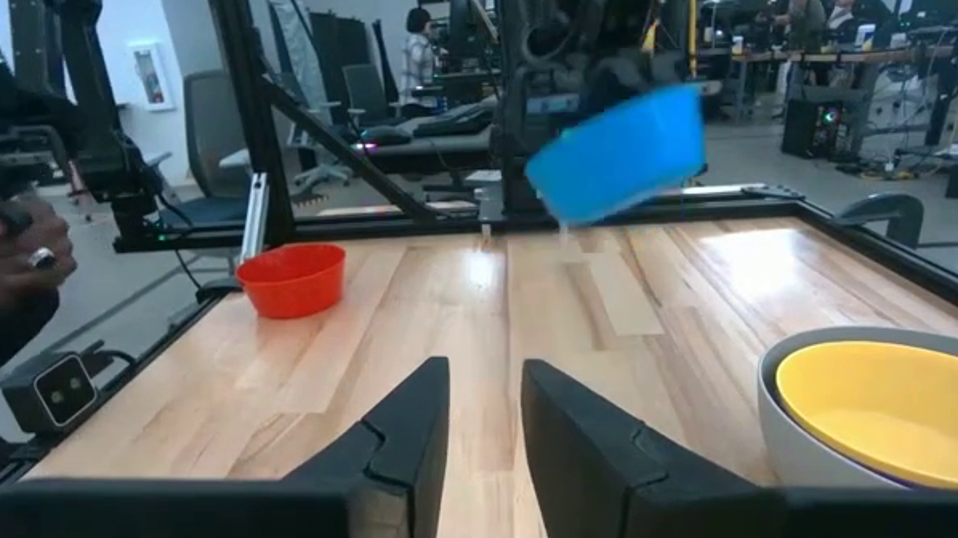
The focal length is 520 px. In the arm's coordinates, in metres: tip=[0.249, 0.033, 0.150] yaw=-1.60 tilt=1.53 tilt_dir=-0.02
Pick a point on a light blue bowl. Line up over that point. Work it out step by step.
Light blue bowl: at (630, 154)
Where the gripper would land: below the image
Offset right in the image ≈ 0.095 m
Offset up in the image ≈ 0.210 m
Image right, in the arm's axes = (cos(yaw), sin(yaw)) = (cos(-1.60), sin(-1.60)) = (-0.029, -1.000)
Image up, in the arm's axes = (-sin(yaw), cos(yaw)) = (1.000, -0.029)
Move = offset right × image right + offset up × image up = 0.095 × (-0.029, -1.000) + 0.210 × (1.000, -0.029) = (0.207, -0.101) m
Goal = tip + move = (0.249, 0.033) + (0.207, -0.101) = (0.456, -0.068) m
Distance to move = √(0.207² + (-0.101)²) = 0.230 m
Already lined up (within 0.02 m)? 0.230 ≥ 0.02, so no
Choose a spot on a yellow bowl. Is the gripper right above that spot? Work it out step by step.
Yellow bowl: at (872, 394)
Where the gripper would land: below the image
Offset right in the image ≈ 0.237 m
Offset up in the image ≈ 0.170 m
Image right, in the arm's axes = (cos(yaw), sin(yaw)) = (cos(-1.60), sin(-1.60)) = (-0.029, -1.000)
Image up, in the arm's axes = (-sin(yaw), cos(yaw)) = (1.000, -0.029)
Move = offset right × image right + offset up × image up = 0.237 × (-0.029, -1.000) + 0.170 × (1.000, -0.029) = (0.163, -0.242) m
Goal = tip + move = (0.249, 0.033) + (0.163, -0.242) = (0.412, -0.209) m
Distance to move = √(0.163² + (-0.242)²) = 0.292 m
Lined up (within 0.02 m)? 0.292 ≥ 0.02, so no
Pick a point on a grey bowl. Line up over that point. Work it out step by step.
Grey bowl: at (811, 466)
Where the gripper would land: below the image
Offset right in the image ≈ 0.155 m
Offset up in the image ≈ 0.102 m
Image right, in the arm's axes = (cos(yaw), sin(yaw)) = (cos(-1.60), sin(-1.60)) = (-0.029, -1.000)
Image up, in the arm's axes = (-sin(yaw), cos(yaw)) = (1.000, -0.029)
Move = offset right × image right + offset up × image up = 0.155 × (-0.029, -1.000) + 0.102 × (1.000, -0.029) = (0.098, -0.158) m
Goal = tip + move = (0.249, 0.033) + (0.098, -0.158) = (0.347, -0.125) m
Distance to move = √(0.098² + (-0.158)²) = 0.186 m
Already lined up (within 0.02 m)? 0.186 ≥ 0.02, so no
